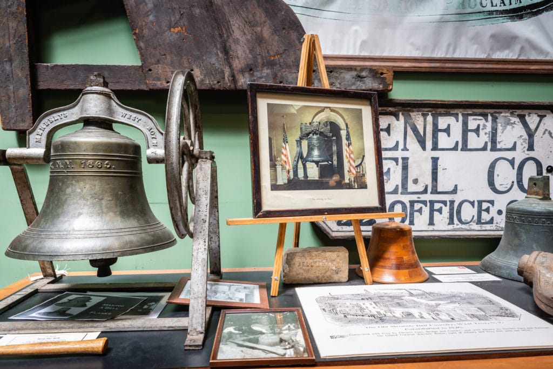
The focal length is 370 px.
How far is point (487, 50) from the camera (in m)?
1.413
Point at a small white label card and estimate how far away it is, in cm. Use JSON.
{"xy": [466, 277], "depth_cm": 116.6}
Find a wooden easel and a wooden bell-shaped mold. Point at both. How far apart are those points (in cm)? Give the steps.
Wooden easel: pixel (306, 81), depth: about 117.6 cm
Wooden bell-shaped mold: pixel (393, 254), depth: about 112.4 cm
Offset in the image plane: about 60.1 cm
Depth offset = 117.6 - 112.4 = 5.2 cm
Straight-line distance = sqrt(offset in the image plane^2 + depth offset^2) = sqrt(60.1^2 + 5.2^2) = 60.3 cm
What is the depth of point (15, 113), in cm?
121.7
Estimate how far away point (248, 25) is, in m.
1.266
